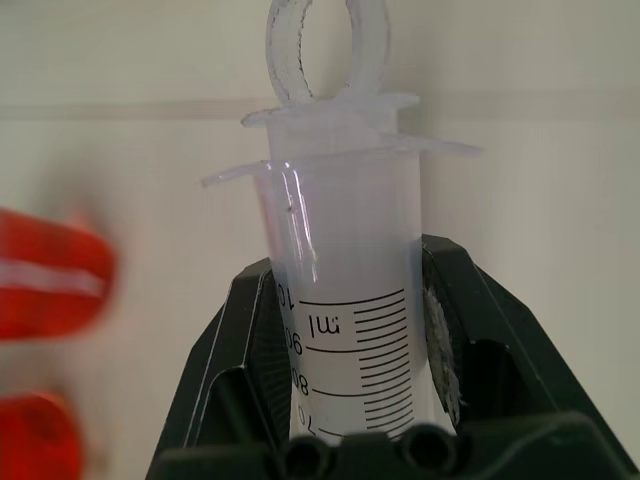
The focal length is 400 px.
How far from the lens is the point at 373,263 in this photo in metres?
0.078

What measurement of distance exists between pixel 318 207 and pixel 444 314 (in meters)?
0.030

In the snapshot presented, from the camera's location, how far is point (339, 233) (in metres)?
0.076

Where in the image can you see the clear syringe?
(344, 299)

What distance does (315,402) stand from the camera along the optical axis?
0.283 feet

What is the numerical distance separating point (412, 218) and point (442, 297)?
1.8 centimetres

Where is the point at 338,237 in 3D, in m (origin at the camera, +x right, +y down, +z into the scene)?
(0.005, 0.000, 0.077)

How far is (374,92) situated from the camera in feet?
0.257

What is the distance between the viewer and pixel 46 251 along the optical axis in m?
0.187

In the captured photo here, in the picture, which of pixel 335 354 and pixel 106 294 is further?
pixel 106 294

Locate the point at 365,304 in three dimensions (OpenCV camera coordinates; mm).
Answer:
(10, 13, 79)

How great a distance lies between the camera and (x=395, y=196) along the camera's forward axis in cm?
7.8

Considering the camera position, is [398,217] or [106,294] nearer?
[398,217]

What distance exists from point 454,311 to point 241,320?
0.037m

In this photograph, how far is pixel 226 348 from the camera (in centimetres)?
6.6

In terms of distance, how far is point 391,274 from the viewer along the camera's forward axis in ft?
0.262

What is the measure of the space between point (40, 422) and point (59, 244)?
0.087 meters
